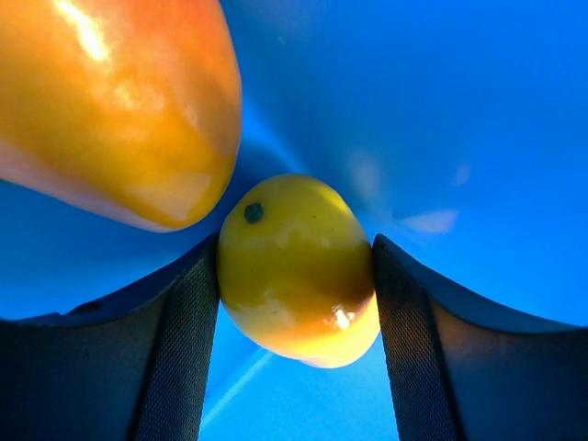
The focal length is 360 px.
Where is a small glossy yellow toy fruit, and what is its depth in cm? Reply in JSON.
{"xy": [295, 254], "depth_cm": 11.3}
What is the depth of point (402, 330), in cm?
7.2
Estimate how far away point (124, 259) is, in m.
0.135
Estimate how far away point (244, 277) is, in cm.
12.0
